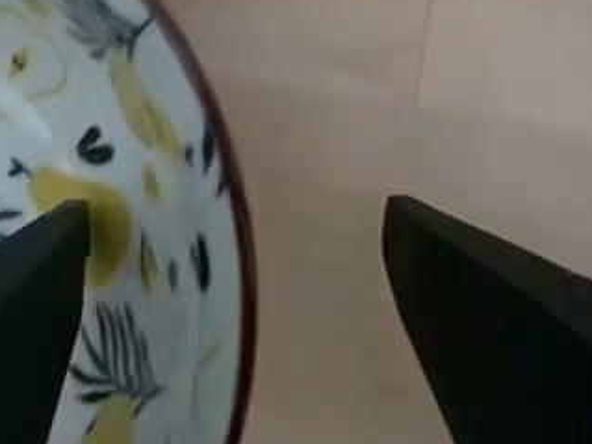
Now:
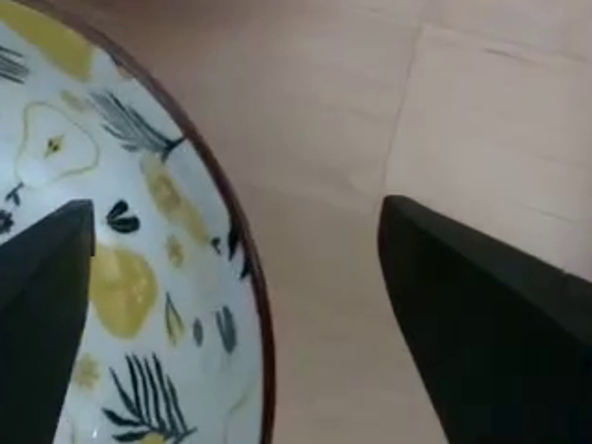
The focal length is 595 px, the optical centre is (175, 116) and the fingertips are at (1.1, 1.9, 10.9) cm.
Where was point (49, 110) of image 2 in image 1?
[10, 17]
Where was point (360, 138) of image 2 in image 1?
[386, 18]
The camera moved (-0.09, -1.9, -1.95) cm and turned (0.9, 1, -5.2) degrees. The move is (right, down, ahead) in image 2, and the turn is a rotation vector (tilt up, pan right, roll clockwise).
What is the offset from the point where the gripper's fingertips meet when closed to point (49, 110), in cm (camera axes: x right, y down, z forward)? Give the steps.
Same point in image 1: (10, 17)
Lens distortion: small
Corrected for the turn = (10, 17) rotated by (-0.9, -1, 5.2) degrees = (9, 11)
Disparity in y = 11 - 110 = -99 px
Pixels from centre = 11 - 116 = -105 px
Depth = (focal length * move down - pixels from centre * move ahead) / disparity = (595 * (-1.9) - (-105) * (-1.95)) / (-99) = (-1130.5 - 204.75) / (-99) = -1335.25 / (-99) = 13.5 cm
Right of the camera = (x - centre x) * depth / focal length = (49 - 175) * 13.5 / 595 = -2.9 cm
Down from the camera = (y - centre y) * depth / focal length = (110 - 116) * 13.5 / 595 = -0.1 cm
Offset = (right, down, depth) - fingertips = (-2.9, -0.1, 13.5) - (1.1, 1.9, 10.9) = (-4.0, -2.0, 2.6) cm
Would closing now pinch that exact spot? no
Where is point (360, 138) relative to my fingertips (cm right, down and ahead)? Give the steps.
Same point in image 1: (386, 18)
Lens distortion: small
Corrected for the turn = (386, 18) rotated by (-0.9, -1, 5.2) degrees = (381, 47)
Disparity in y = 47 - 138 = -91 px
Pixels from centre = 47 - 116 = -69 px
Depth = (focal length * move down - pixels from centre * move ahead) / disparity = (595 * (-1.9) - (-69) * (-1.95)) / (-91) = (-1130.5 - 134.55) / (-91) = -1265.05 / (-91) = 13.9 cm
Right of the camera = (x - centre x) * depth / focal length = (360 - 175) * 13.9 / 595 = 4.3 cm
Down from the camera = (y - centre y) * depth / focal length = (138 - 116) * 13.9 / 595 = 0.5 cm
Offset = (right, down, depth) - fingertips = (4.3, 0.5, 13.9) - (1.1, 1.9, 10.9) = (3.2, -1.4, 3.0) cm
Would closing now pinch that exact spot? no
